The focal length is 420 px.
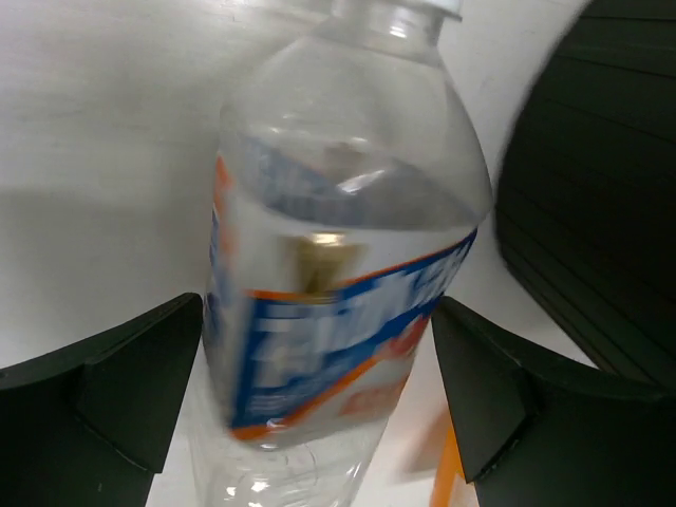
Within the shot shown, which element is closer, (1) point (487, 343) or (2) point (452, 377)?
(1) point (487, 343)

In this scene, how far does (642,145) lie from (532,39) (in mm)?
49

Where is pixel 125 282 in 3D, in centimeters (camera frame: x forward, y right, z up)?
(14.1, -7.0, -0.9)

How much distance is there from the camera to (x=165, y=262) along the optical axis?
0.142 metres

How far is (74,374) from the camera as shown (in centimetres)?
7.7

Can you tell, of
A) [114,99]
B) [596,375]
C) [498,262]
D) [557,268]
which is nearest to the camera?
[596,375]

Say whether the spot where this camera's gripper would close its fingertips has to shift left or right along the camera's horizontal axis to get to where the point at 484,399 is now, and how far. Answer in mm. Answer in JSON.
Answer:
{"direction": "right", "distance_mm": 42}

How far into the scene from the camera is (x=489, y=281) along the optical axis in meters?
0.203

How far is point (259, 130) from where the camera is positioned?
119 millimetres

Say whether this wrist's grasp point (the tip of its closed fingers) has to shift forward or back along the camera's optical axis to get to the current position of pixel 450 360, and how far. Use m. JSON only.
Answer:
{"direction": "back", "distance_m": 0.023}

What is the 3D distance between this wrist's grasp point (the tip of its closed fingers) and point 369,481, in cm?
19.8

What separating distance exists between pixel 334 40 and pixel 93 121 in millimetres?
71

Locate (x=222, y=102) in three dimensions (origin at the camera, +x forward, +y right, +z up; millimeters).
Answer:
(119, -31, 44)

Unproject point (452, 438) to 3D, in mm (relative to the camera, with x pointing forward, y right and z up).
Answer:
(267, 79, -117)

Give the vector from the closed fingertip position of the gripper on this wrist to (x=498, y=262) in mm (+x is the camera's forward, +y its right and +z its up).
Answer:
(48, 86, 14)

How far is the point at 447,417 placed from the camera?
0.889 ft

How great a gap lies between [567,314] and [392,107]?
0.105m

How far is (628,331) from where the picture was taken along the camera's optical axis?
133 mm

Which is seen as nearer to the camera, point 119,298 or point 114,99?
point 114,99

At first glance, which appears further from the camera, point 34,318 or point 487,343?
point 34,318

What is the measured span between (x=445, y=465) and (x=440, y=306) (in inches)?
7.08

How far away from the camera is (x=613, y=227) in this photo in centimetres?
13.1

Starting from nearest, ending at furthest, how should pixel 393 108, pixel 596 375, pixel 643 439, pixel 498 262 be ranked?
pixel 643 439 → pixel 596 375 → pixel 393 108 → pixel 498 262

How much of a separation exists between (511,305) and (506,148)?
94 mm

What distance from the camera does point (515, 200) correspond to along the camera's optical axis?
0.170 m

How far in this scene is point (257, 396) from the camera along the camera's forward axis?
0.379 ft

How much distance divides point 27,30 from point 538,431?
13.9 centimetres
